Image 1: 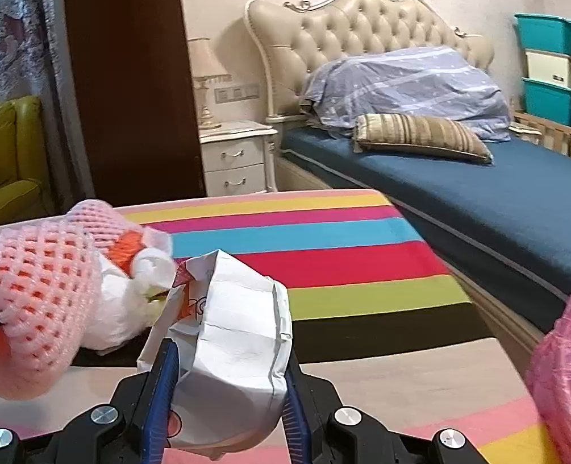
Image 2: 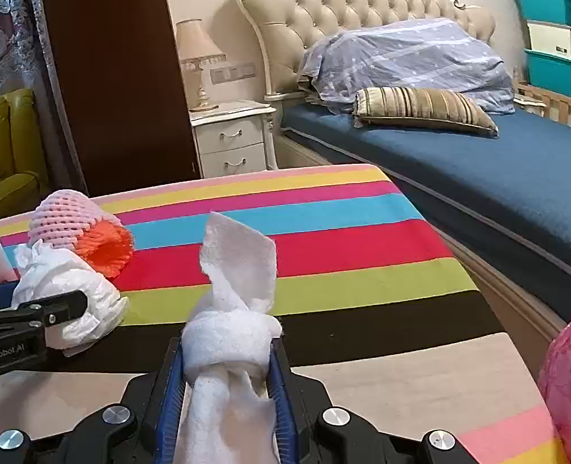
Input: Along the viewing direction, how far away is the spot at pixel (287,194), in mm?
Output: 412 mm
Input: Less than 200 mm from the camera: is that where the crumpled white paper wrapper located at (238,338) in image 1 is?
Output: yes
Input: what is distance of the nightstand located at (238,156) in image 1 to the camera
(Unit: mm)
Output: 1687 mm
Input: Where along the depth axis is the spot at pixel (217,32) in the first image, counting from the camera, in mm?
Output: 1749 mm
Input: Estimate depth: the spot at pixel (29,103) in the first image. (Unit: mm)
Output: 1309 mm
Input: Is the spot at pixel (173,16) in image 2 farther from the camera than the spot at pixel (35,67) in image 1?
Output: yes
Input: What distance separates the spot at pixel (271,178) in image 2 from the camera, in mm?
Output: 463 mm
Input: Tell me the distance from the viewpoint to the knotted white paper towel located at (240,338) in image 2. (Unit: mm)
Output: 105 mm
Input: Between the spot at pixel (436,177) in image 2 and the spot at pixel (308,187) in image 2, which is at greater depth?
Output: the spot at pixel (436,177) in image 2
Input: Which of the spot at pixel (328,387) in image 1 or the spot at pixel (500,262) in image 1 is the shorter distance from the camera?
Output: the spot at pixel (328,387) in image 1
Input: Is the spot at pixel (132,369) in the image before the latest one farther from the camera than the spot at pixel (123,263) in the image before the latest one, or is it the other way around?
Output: the spot at pixel (123,263) in the image before the latest one
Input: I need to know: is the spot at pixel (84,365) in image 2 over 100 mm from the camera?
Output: yes
